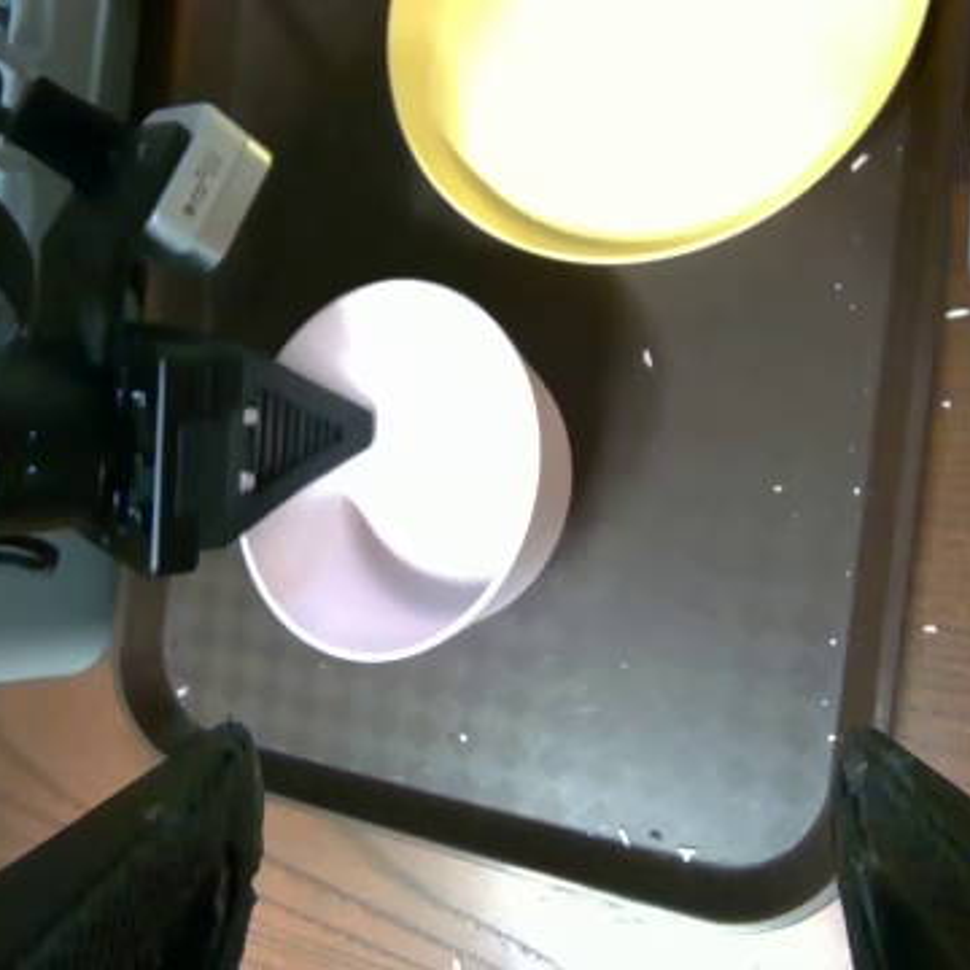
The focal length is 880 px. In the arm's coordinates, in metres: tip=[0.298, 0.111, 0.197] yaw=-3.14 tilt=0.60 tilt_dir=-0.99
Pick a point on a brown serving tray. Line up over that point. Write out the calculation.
Brown serving tray: at (763, 672)
Going straight down, the gripper lands at: (759, 628)
Gap right in the picture ≈ 0.002 m
Gap up in the picture ≈ -0.014 m
Picture right, in the arm's axes = (cos(yaw), sin(yaw)) = (cos(-3.14), sin(-3.14)) = (-1.000, -0.002)
Picture up, in the arm's axes = (-sin(yaw), cos(yaw)) = (0.002, -1.000)
Move = gap right × picture right + gap up × picture up = 0.002 × (-1.000, -0.002) + (-0.014) × (0.002, -1.000) = (-0.002, 0.014) m
Target = tip + move = (0.298, 0.111) + (-0.002, 0.014) = (0.296, 0.125) m
Length of the move = √((-0.002)² + 0.014²) = 0.014 m
Already lined up (within 0.02 m)? 0.014 < 0.02, so yes
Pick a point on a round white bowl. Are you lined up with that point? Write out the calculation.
Round white bowl: at (424, 486)
Going straight down, the gripper lands at: (759, 628)
Gap right in the picture ≈ -0.121 m
Gap up in the picture ≈ 0.048 m
Picture right, in the arm's axes = (cos(yaw), sin(yaw)) = (cos(-3.14), sin(-3.14)) = (-1.000, -0.002)
Picture up, in the arm's axes = (-sin(yaw), cos(yaw)) = (0.002, -1.000)
Move = gap right × picture right + gap up × picture up = -0.121 × (-1.000, -0.002) + 0.048 × (0.002, -1.000) = (0.121, -0.048) m
Target = tip + move = (0.298, 0.111) + (0.121, -0.048) = (0.419, 0.063) m
Length of the move = √(0.121² + (-0.048)²) = 0.130 m
Lined up (within 0.02 m)? 0.130 ≥ 0.02, so no
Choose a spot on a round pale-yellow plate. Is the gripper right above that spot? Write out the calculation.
Round pale-yellow plate: at (623, 109)
Going straight down, the gripper lands at: (759, 628)
Gap right in the picture ≈ -0.044 m
Gap up in the picture ≈ 0.180 m
Picture right, in the arm's axes = (cos(yaw), sin(yaw)) = (cos(-3.14), sin(-3.14)) = (-1.000, -0.002)
Picture up, in the arm's axes = (-sin(yaw), cos(yaw)) = (0.002, -1.000)
Move = gap right × picture right + gap up × picture up = -0.044 × (-1.000, -0.002) + 0.180 × (0.002, -1.000) = (0.044, -0.180) m
Target = tip + move = (0.298, 0.111) + (0.044, -0.180) = (0.342, -0.069) m
Length of the move = √(0.044² + (-0.180)²) = 0.185 m
Lined up (within 0.02 m)? 0.185 ≥ 0.02, so no
